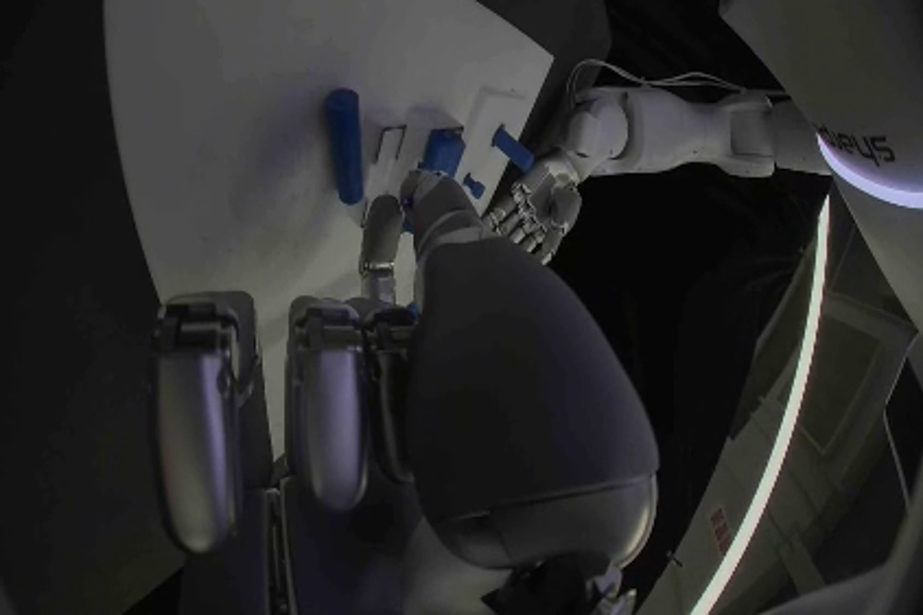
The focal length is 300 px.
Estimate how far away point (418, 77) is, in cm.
16.5
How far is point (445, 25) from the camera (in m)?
0.15
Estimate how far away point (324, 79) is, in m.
0.12
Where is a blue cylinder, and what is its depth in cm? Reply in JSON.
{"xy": [340, 106], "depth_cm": 11.9}
